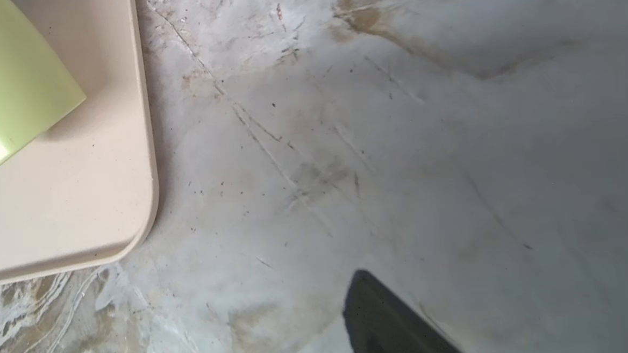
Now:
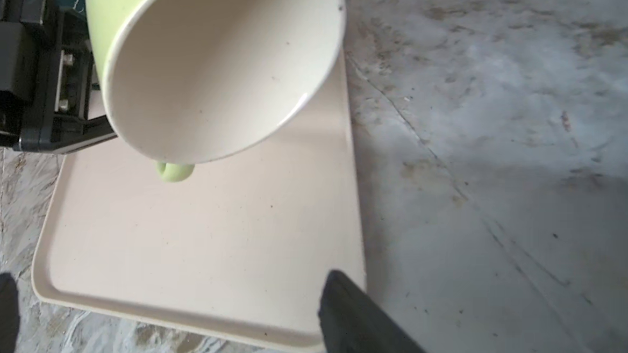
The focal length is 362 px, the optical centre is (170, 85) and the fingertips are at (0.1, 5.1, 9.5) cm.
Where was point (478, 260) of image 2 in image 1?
[231, 140]
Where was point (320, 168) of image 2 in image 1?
[124, 100]
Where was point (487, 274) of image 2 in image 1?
[236, 149]
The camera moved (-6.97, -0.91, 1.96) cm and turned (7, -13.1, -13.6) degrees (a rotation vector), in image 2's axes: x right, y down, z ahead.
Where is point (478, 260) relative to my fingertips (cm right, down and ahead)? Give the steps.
Same point in image 1: (231, 140)
Lens distortion: small
Corrected for the turn = (231, 140) rotated by (-7, 13.1, 13.6) degrees = (302, 216)
Parallax in x = 302 - 478 = -176 px
Pixels from centre = 302 - 170 = 132 px
Depth = (focal length * move right - pixels from centre * move ahead) / parallax = (362 * (-6.97) - 132 * 1.96) / (-176) = (-2523.14 - 258.72) / (-176) = -2781.86 / (-176) = 15.8 cm
Right of the camera ≈ 13.5 cm
Down from the camera ≈ 7.2 cm
Offset = (right, down, depth) - fingertips = (13.5, 7.2, 15.8) - (0.1, 5.1, 9.5) = (13.4, 2.1, 6.3) cm
Between the fingers? no
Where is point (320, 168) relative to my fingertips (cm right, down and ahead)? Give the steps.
Same point in image 1: (124, 100)
Lens distortion: small
Corrected for the turn = (124, 100) rotated by (-7, 13.1, 13.6) degrees = (199, 143)
Parallax in x = 199 - 320 = -121 px
Pixels from centre = 199 - 170 = 29 px
Depth = (focal length * move right - pixels from centre * move ahead) / parallax = (362 * (-6.97) - 29 * 1.96) / (-121) = (-2523.14 - 56.84) / (-121) = -2579.98 / (-121) = 21.3 cm
Right of the camera ≈ 8.8 cm
Down from the camera ≈ 4.6 cm
Offset = (right, down, depth) - fingertips = (8.8, 4.6, 21.3) - (0.1, 5.1, 9.5) = (8.7, -0.5, 11.8) cm
Between the fingers? no
